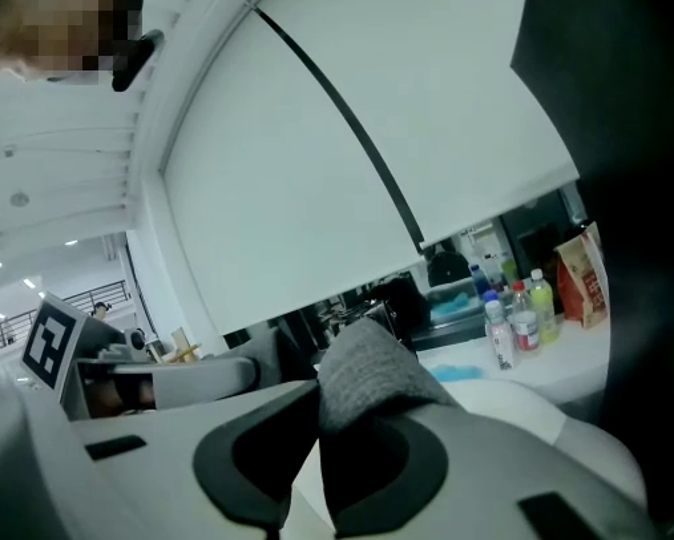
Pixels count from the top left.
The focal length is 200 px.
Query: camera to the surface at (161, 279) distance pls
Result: 155.9 cm
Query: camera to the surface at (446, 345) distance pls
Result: 69.7 cm
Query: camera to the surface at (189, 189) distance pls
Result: 125.3 cm
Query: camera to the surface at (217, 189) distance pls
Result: 105.6 cm
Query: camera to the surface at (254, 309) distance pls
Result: 111.5 cm
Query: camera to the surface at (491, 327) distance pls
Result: 44.8 cm
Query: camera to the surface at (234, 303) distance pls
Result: 122.6 cm
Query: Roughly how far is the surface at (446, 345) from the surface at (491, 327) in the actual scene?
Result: 28.6 cm
